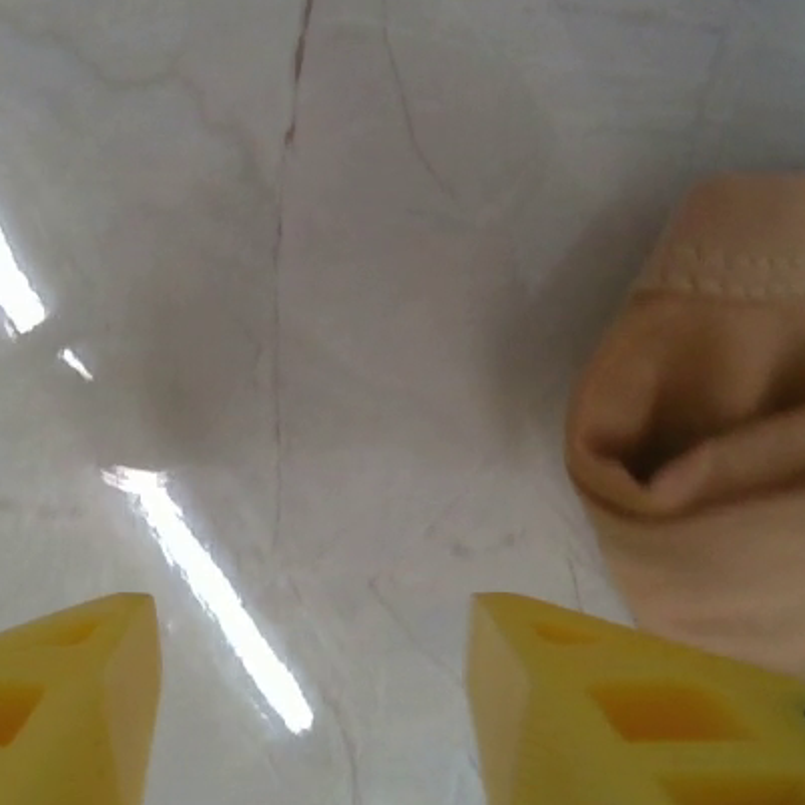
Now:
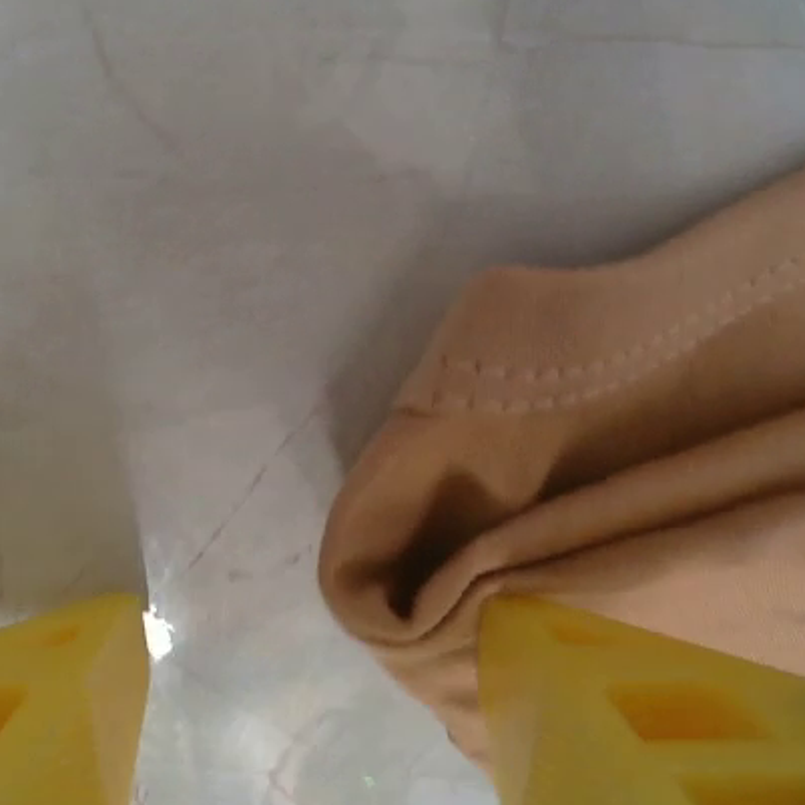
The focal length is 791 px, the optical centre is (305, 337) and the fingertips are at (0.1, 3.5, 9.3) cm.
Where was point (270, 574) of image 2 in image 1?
[488, 552]
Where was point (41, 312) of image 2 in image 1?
[341, 314]
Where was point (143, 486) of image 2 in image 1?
[395, 464]
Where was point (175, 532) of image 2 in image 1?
[415, 507]
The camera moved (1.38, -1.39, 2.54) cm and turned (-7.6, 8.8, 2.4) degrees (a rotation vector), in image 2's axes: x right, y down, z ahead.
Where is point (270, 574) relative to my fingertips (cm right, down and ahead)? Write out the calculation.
Same point in image 1: (488, 552)
Lens distortion: small
Without the rotation = (488, 552) rotated by (7.6, -8.8, -2.4) degrees = (367, 434)
Parallax in y = 434 - 574 = -140 px
Pixels from centre = 434 - 337 = 97 px
Depth = (focal length * move down - pixels from centre * move ahead) / parallax = (791 * (-1.39) - 97 * 2.54) / (-140) = (-1099.49 - 246.38) / (-140) = -1345.87 / (-140) = 9.6 cm
Right of the camera = (x - centre x) * depth / focal length = (270 - 305) * 9.6 / 791 = -0.4 cm
Down from the camera = (y - centre y) * depth / focal length = (574 - 337) * 9.6 / 791 = 2.9 cm
Offset = (right, down, depth) - fingertips = (-0.4, 2.9, 9.6) - (0.1, 3.5, 9.3) = (-0.5, -0.6, 0.3) cm
If I closed now, would that point be between the fingertips? maybe
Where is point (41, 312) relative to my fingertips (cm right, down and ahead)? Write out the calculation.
Same point in image 1: (341, 314)
Lens distortion: small
Without the rotation = (341, 314) rotated by (7.6, -8.8, -2.4) degrees = (215, 208)
Parallax in x = 215 - 41 = 174 px
Pixels from centre = 215 - 305 = -90 px
Depth = (focal length * move right - pixels from centre * move ahead) / parallax = (791 * 1.38 - (-90) * 2.54) / 174 = (1091.58 - (-228.6)) / 174 = 1320.18 / 174 = 7.6 cm
Right of the camera = (x - centre x) * depth / focal length = (41 - 305) * 7.6 / 791 = -2.5 cm
Down from the camera = (y - centre y) * depth / focal length = (312 - 337) * 7.6 / 791 = -0.2 cm
Offset = (right, down, depth) - fingertips = (-2.5, -0.2, 7.6) - (0.1, 3.5, 9.3) = (-2.6, -3.7, -1.7) cm
If I closed now, would that point be between the fingertips? no
